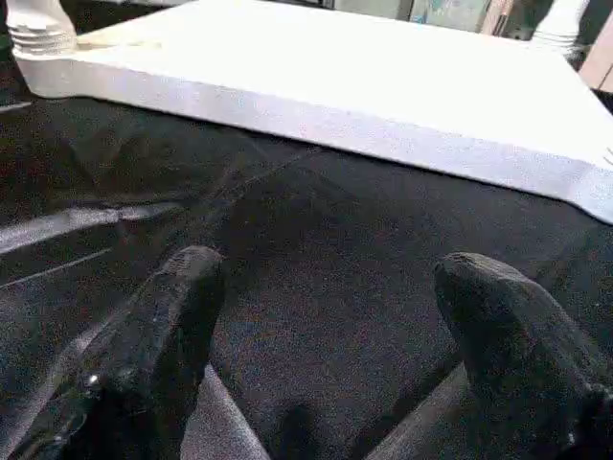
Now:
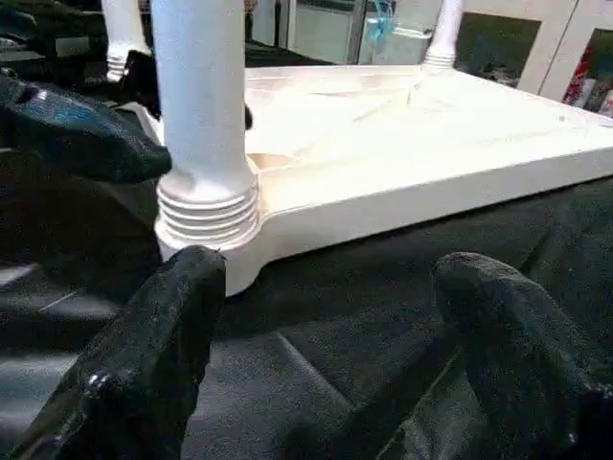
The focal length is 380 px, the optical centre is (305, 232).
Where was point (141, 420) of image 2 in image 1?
on the gripper
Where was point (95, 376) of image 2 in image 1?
on the gripper
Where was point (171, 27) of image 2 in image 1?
out of view
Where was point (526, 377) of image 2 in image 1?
on the gripper
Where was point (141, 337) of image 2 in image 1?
on the gripper
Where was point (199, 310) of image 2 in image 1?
on the gripper
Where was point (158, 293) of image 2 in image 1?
on the gripper
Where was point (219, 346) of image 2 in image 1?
hidden
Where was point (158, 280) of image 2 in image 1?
on the gripper
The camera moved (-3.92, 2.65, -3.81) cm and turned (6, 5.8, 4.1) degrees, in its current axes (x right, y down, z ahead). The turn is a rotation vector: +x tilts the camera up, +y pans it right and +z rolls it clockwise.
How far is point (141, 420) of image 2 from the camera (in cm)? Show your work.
In image 1: it moves with the camera, so can't triangulate
Depth by eye ≈ 5.9 cm
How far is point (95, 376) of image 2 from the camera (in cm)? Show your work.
In image 1: it moves with the camera, so can't triangulate
Depth by eye ≈ 5.5 cm
